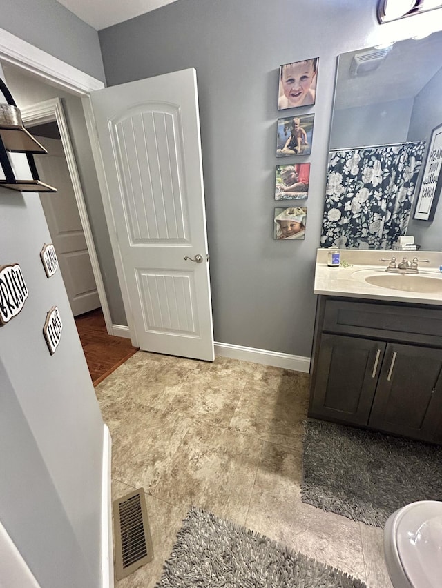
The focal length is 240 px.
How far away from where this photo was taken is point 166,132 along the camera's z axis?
1571 mm

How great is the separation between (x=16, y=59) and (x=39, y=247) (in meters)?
1.23

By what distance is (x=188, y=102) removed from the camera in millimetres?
1489

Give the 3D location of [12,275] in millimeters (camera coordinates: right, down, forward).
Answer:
(-525, -47, 606)

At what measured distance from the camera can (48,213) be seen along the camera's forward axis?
8.87 feet

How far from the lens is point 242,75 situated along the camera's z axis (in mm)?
1479

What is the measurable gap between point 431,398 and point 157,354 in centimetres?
198

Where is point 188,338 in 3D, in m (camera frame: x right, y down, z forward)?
(-0.29, 0.39, 2.12)

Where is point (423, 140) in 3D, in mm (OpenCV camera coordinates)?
(1104, -842, 1318)

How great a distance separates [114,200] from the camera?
1.86 metres

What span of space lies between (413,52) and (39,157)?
3.16m

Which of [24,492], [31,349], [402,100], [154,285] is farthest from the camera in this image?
[154,285]

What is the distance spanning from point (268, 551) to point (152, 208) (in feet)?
6.53

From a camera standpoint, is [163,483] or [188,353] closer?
[163,483]

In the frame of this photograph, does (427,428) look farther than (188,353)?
No

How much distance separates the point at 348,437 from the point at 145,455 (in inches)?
46.4

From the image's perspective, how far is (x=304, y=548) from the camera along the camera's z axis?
980mm

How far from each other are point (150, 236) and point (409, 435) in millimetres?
2058

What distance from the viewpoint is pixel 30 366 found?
647 millimetres

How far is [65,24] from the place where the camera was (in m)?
1.47

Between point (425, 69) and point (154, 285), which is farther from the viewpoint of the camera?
point (154, 285)

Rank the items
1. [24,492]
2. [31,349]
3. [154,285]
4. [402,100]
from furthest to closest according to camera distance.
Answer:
[154,285] → [402,100] → [31,349] → [24,492]

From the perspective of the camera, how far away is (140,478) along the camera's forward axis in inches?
49.3
